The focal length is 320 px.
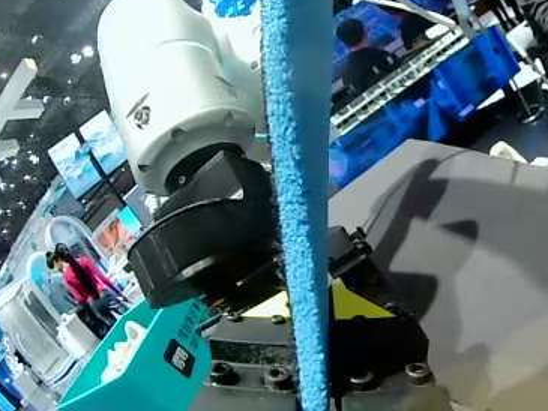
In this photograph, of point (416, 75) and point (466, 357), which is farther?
point (416, 75)

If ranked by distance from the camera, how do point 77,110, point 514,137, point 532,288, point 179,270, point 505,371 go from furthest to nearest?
point 77,110 → point 514,137 → point 532,288 → point 505,371 → point 179,270

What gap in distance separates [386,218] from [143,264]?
49.8 cm

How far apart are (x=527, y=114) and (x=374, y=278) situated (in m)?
2.42

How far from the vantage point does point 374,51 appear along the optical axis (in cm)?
224.9

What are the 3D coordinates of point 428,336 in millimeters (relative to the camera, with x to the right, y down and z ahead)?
(148, 137, 273)

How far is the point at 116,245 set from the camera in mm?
5993

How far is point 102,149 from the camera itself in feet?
20.12

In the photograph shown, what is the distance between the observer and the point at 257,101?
26.8cm

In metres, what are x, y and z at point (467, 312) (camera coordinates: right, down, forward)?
(0.182, 0.112, 0.257)

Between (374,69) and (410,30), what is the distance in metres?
0.47

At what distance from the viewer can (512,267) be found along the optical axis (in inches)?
9.85

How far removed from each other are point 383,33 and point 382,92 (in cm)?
52.2

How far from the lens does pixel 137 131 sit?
7.38 inches

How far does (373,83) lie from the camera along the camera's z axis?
2.28 meters

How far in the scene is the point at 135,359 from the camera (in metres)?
0.39

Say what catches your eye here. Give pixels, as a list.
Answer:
- insole (292, 111)
